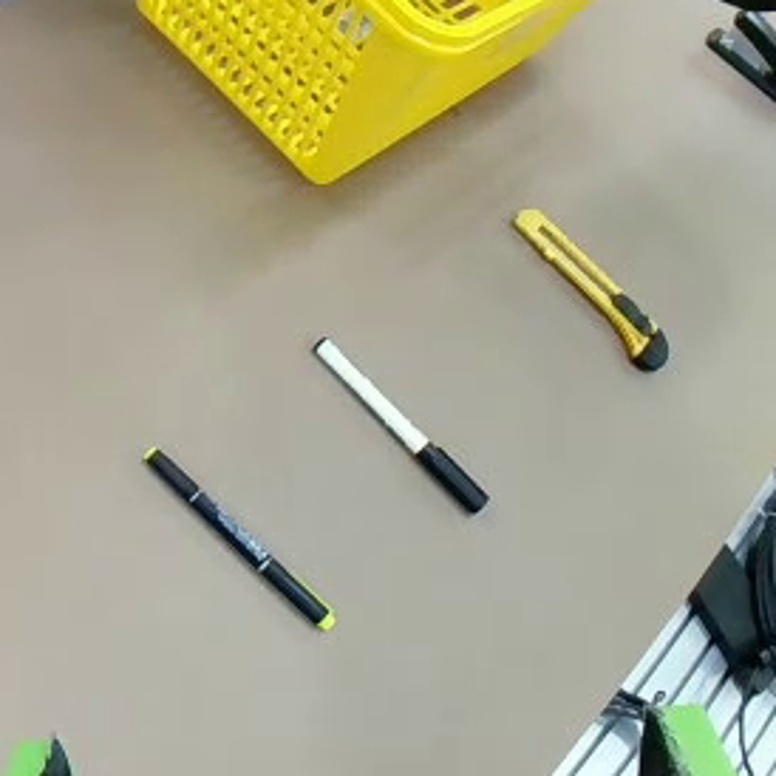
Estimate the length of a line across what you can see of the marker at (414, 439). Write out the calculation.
Real size ≈ 13.7 cm
Opposite edges: (317, 342), (481, 506)
Apparent size = √((481 − 317)² + (506 − 342)²) = 232 px
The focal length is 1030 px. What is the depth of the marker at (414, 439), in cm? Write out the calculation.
Distance = focal length × real size ÷ apparent size = 1030 × 13.7 ÷ 232 = 60.8 cm
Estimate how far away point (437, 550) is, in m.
0.581
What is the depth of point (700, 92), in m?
0.847
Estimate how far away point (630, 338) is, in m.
0.684
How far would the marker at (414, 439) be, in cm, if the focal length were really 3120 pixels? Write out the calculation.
Distance = focal length × real size ÷ apparent size = 3120 × 13.7 ÷ 232 = 184.2 cm
